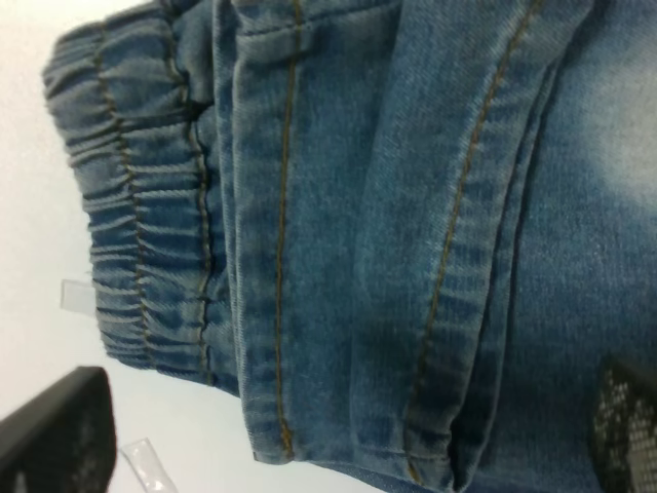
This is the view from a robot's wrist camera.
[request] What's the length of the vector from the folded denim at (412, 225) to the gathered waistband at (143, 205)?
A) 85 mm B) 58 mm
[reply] A
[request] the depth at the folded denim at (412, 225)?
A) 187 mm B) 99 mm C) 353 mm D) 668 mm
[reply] A
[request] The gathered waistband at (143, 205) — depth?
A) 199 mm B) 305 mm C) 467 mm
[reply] A
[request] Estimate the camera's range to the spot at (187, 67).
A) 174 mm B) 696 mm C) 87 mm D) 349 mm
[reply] A
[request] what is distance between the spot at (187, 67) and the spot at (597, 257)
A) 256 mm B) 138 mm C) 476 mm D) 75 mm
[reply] B
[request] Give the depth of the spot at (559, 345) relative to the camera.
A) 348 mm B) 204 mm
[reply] B
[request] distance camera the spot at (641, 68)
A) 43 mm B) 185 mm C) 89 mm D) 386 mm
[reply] B
